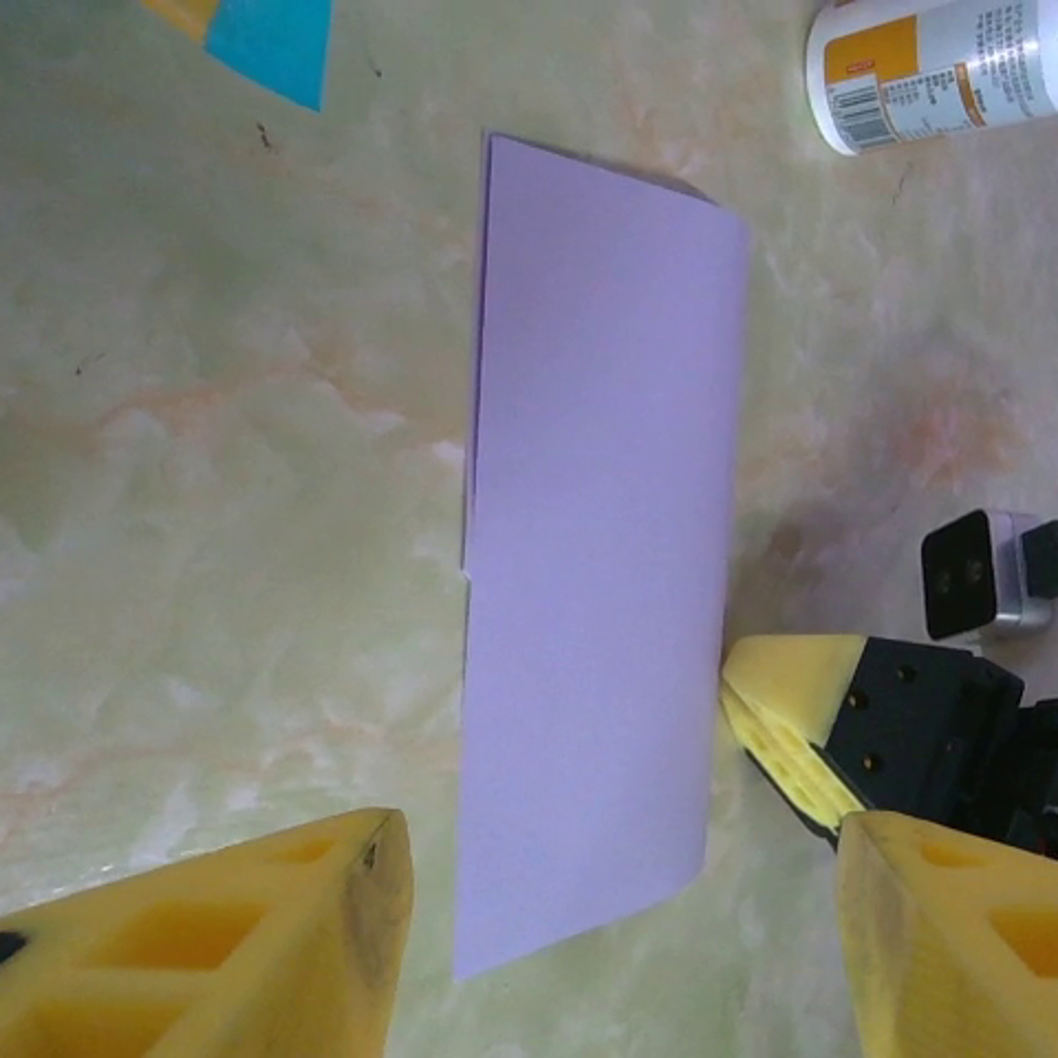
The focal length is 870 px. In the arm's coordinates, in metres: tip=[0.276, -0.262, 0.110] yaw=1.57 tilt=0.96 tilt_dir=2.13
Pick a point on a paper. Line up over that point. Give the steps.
Paper: at (609, 329)
Going straight down, the gripper lands at: (217, 668)
Offset right in the picture ~ 0.103 m
Offset up in the picture ~ 0.075 m
Picture right, in the arm's axes = (cos(yaw), sin(yaw)) = (cos(1.57), sin(1.57)) = (0.001, 1.000)
Picture up, in the arm's axes = (-sin(yaw), cos(yaw)) = (-1.000, 0.001)
Move = offset right * picture right + offset up * picture up = 0.103 * (0.001, 1.000) + 0.075 * (-1.000, 0.001) = (-0.075, 0.103) m
Target = tip + move = (0.276, -0.262) + (-0.075, 0.103) = (0.201, -0.159) m
Distance to move = sqrt((-0.075)**2 + 0.103**2) = 0.127 m
Lined up before the move (within 0.02 m)? 0.127 >= 0.02, so no
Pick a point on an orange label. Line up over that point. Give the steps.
Orange label: at (884, 49)
Going straight down, the gripper lands at: (217, 668)
Offset right in the picture ~ 0.193 m
Offset up in the picture ~ 0.171 m
Picture right, in the arm's axes = (cos(yaw), sin(yaw)) = (cos(1.57), sin(1.57)) = (0.001, 1.000)
Picture up, in the arm's axes = (-sin(yaw), cos(yaw)) = (-1.000, 0.001)
Move = offset right * picture right + offset up * picture up = 0.193 * (0.001, 1.000) + 0.171 * (-1.000, 0.001) = (-0.171, 0.193) m
Target = tip + move = (0.276, -0.262) + (-0.171, 0.193) = (0.105, -0.069) m
Distance to move = sqrt((-0.171)**2 + 0.193**2) = 0.258 m
Lined up before the move (within 0.02 m)? 0.258 >= 0.02, so no
